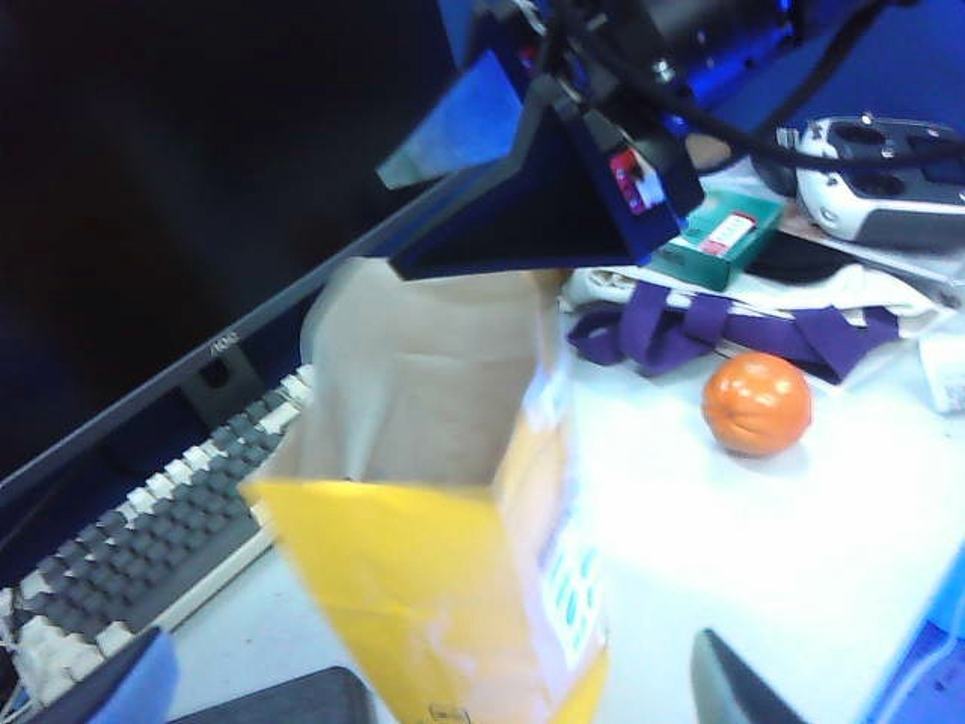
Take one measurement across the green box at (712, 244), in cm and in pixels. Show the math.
True span ≈ 10.8 cm
Edges: (681, 280), (754, 198)
Span in pixels = sqrt((754 - 681)^2 + (280 - 198)^2) = 110 px
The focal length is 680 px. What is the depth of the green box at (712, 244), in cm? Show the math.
Depth = focal length * true span / span in pixels = 680 * 10.8 / 110 = 66.8 cm
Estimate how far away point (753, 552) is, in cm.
48.2
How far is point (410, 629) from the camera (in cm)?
28.9
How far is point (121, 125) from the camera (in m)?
0.447
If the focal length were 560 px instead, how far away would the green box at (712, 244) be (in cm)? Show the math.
Depth = focal length * true span / span in pixels = 560 * 10.8 / 110 = 55.0 cm
